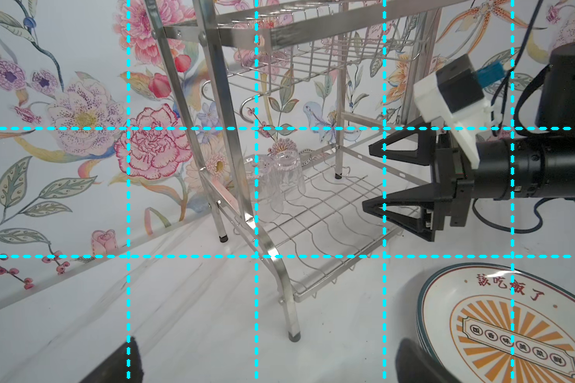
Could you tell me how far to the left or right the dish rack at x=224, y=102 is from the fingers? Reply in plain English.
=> Best guess: 36 millimeters to the left.
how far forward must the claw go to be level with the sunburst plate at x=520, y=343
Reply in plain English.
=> I'd say 134 millimeters.
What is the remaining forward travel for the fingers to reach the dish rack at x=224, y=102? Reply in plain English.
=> That'd be 187 millimeters.
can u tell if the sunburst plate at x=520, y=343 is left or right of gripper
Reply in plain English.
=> Easy: right.
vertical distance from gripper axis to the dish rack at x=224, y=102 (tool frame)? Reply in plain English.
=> It's 61 millimeters up.
